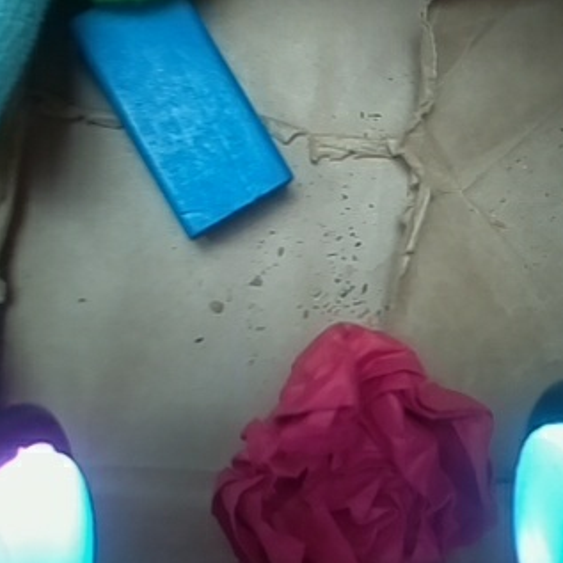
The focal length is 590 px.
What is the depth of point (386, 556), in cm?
11.2
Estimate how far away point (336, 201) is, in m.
0.160
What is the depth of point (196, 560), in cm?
14.6
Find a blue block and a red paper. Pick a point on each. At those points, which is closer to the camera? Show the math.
Blue block: at (205, 144), depth ≈ 14.3 cm
Red paper: at (363, 478), depth ≈ 11.6 cm
Depths: 11.6 < 14.3
Answer: red paper
